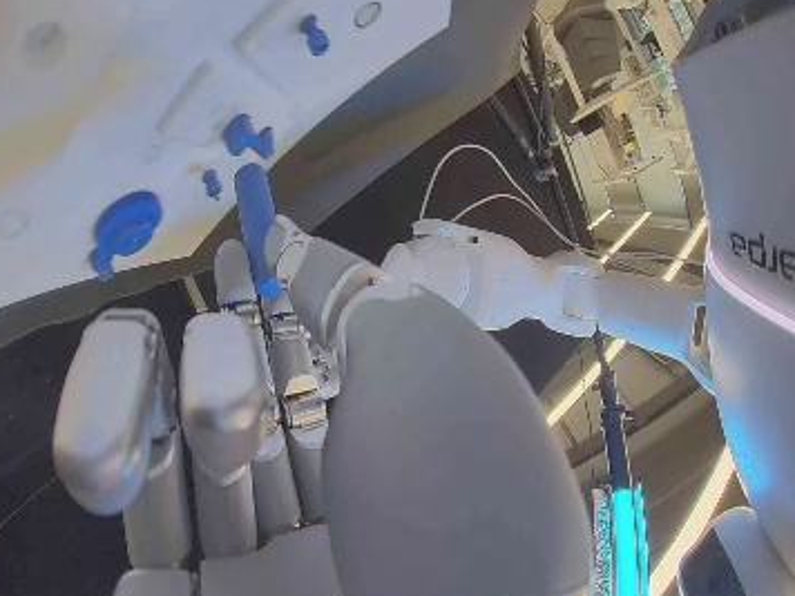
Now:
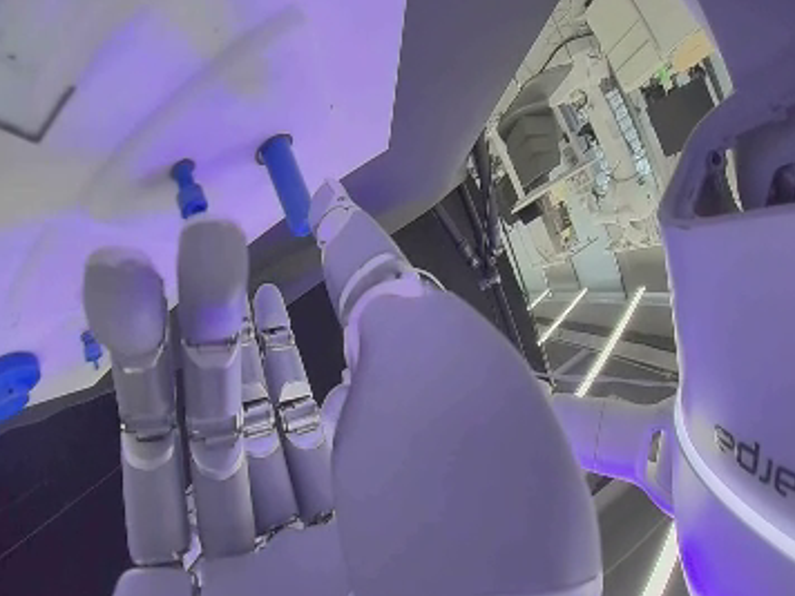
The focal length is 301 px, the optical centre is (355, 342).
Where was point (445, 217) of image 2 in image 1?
[500, 110]
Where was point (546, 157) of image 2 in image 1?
[604, 61]
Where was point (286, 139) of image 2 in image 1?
[377, 7]
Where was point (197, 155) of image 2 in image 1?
[317, 13]
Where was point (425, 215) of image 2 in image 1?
[480, 106]
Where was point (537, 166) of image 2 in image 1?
[596, 71]
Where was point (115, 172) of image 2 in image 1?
[263, 19]
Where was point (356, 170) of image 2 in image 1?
[423, 45]
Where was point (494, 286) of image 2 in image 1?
[550, 179]
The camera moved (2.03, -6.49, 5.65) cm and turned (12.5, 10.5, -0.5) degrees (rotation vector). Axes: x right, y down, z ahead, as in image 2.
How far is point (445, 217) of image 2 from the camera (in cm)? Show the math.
Same point in image 1: (500, 110)
Lens distortion: too large to triangulate
Depth by eye ≈ 68.1 cm
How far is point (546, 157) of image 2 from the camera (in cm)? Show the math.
Same point in image 1: (604, 61)
Lens distortion: too large to triangulate
Depth by eye ≈ 143.6 cm
